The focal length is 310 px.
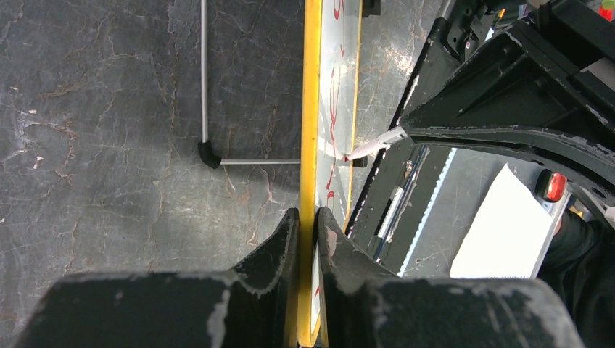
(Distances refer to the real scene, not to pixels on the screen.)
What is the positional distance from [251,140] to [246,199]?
5.6 cm

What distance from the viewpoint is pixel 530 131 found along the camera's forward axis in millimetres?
155

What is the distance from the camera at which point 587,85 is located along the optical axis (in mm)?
139

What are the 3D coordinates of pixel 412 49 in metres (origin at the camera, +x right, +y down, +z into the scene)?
(0.117, -0.147, 0.366)

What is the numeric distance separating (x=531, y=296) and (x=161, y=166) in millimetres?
265

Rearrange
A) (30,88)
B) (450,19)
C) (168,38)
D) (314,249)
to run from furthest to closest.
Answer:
(450,19) > (168,38) > (30,88) > (314,249)

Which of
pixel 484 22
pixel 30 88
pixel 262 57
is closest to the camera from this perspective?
pixel 30 88

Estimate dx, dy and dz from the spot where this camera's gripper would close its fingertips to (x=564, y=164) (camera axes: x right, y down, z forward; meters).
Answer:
(0.134, -0.024, 0.013)

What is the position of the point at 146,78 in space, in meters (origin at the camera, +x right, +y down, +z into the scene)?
(-0.125, -0.073, 0.235)

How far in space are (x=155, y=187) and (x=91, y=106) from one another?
73 millimetres

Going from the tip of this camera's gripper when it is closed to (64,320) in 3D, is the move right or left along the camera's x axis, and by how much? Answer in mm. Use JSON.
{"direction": "left", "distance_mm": 24}

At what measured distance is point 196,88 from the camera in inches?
10.01

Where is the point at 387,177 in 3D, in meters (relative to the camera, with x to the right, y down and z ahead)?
(0.093, 0.004, 0.391)

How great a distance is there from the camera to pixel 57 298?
0.03 m

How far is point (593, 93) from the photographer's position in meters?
0.14

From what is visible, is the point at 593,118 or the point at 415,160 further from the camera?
the point at 415,160

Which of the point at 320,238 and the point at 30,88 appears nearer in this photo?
the point at 320,238

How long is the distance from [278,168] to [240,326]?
0.28 m

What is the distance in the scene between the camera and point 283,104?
0.30 meters

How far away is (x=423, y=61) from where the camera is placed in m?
0.38

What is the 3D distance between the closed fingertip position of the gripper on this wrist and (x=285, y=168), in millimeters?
167

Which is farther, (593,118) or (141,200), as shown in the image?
(141,200)

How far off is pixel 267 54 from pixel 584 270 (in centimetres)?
106.0

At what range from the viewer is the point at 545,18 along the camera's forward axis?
0.16 meters

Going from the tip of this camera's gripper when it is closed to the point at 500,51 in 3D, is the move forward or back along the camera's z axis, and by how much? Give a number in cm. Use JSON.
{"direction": "forward", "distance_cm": 3.1}

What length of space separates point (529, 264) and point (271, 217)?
62.1cm

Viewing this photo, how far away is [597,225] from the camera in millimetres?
888
